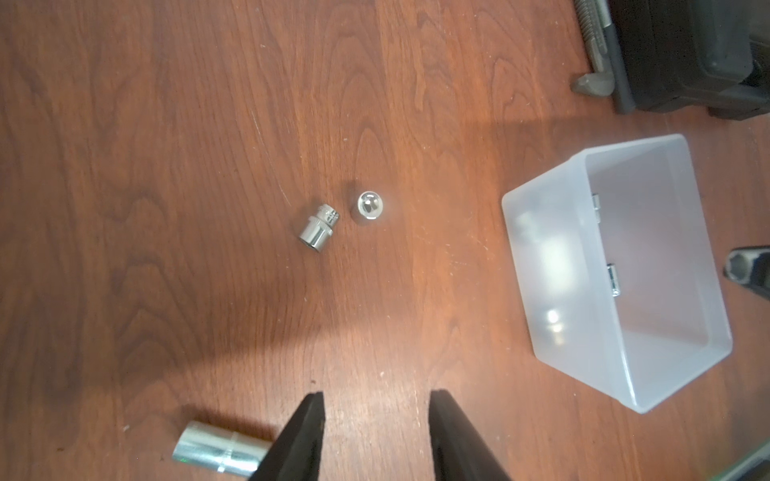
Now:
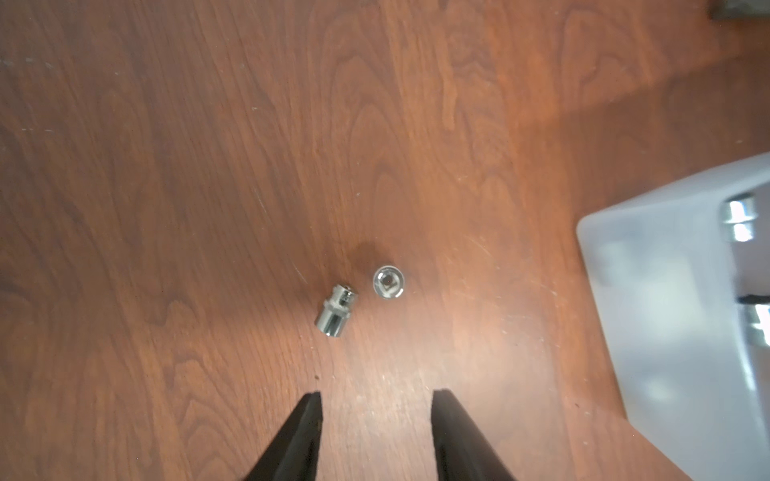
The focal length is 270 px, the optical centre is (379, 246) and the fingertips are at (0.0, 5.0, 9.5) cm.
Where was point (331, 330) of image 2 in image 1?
[315, 241]
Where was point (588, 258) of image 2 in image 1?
[509, 225]
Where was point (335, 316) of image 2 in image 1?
[320, 229]
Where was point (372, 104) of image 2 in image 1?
[363, 74]
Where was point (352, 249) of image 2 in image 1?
[335, 184]
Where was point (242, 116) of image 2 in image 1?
[250, 48]
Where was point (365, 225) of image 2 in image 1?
[348, 165]
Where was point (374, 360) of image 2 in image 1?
[345, 287]
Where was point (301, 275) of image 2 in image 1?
[286, 197]
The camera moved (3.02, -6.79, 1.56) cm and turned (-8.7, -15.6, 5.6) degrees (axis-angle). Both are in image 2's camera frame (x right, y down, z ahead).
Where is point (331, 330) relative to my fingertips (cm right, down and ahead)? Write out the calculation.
In image 1: (315, 241)
Lens distortion: small
Without the rotation = (315, 241) rotated by (8.7, 15.6, -5.6) degrees = (387, 203)
Disparity in y = 203 - 330 = -127 px
Pixels from centre = 203 - 246 = -43 px
Depth = (focal length * move down - pixels from centre * move ahead) / disparity = (270 * (-6.79) - (-43) * 1.56) / (-127) = (-1833.3 - (-67.08)) / (-127) = -1766.22 / (-127) = 13.9 cm
Right of the camera: about -2.5 cm
Down from the camera: about 4.0 cm
Offset = (right, down, depth) - fingertips = (-2.5, 4.0, 13.9) - (0.0, 5.0, 9.5) = (-2.5, -1.0, 4.4) cm
Would the fingertips close on that exact spot? no
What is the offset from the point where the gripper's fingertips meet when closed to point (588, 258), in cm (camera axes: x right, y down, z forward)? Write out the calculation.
In image 1: (509, 225)
Lens distortion: small
Without the rotation = (509, 225) rotated by (8.7, 15.6, -5.6) degrees = (617, 154)
Disparity in y = 154 - 258 = -104 px
Pixels from centre = 154 - 246 = -92 px
Depth = (focal length * move down - pixels from centre * move ahead) / disparity = (270 * (-6.79) - (-92) * 1.56) / (-104) = (-1833.3 - (-143.52)) / (-104) = -1689.78 / (-104) = 16.2 cm
Right of the camera = (x - centre x) * depth / focal length = (588 - 379) * 16.2 / 270 = 12.5 cm
Down from the camera = (y - centre y) * depth / focal length = (258 - 246) * 16.2 / 270 = 0.7 cm
Offset = (right, down, depth) - fingertips = (12.5, 0.7, 16.2) - (0.0, 5.0, 9.5) = (12.5, -4.3, 6.7) cm
Would the fingertips close on that exact spot? no
